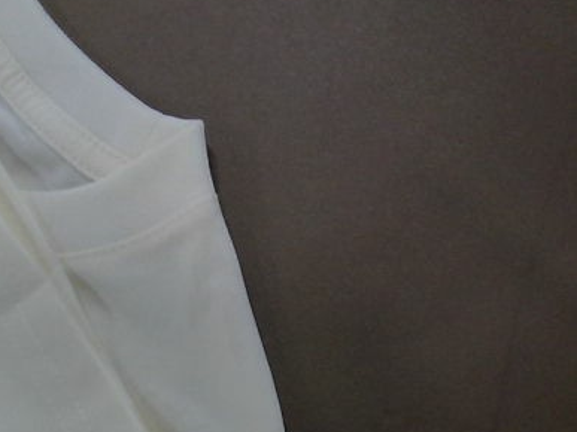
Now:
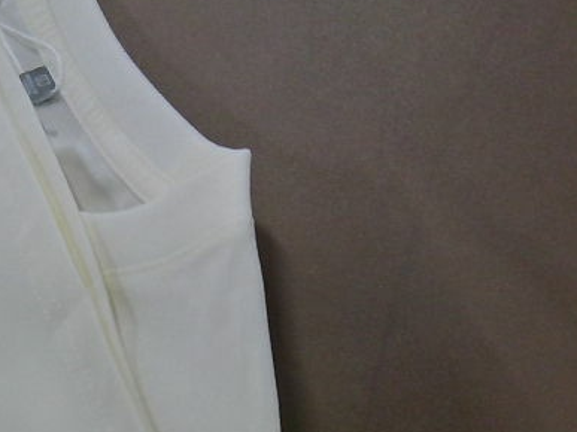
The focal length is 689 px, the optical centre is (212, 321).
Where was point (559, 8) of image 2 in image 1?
out of view
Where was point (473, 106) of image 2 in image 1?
out of view
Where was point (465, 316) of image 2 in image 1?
out of view
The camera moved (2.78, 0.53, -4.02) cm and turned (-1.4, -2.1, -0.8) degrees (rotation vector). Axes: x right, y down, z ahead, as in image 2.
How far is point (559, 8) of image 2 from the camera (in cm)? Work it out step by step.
Same point in image 1: out of view, so can't triangulate
Estimated depth ≈ 20.9 cm
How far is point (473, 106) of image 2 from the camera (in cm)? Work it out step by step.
Same point in image 1: out of view, so can't triangulate
Estimated depth ≈ 21.3 cm
